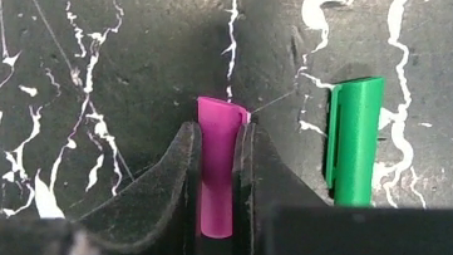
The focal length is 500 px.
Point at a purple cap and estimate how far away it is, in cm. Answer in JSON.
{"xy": [221, 119], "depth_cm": 14.5}
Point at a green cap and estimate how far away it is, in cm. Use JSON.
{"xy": [355, 101], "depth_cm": 14.4}
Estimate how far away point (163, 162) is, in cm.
10.7
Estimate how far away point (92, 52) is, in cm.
15.0
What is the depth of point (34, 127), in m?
0.15
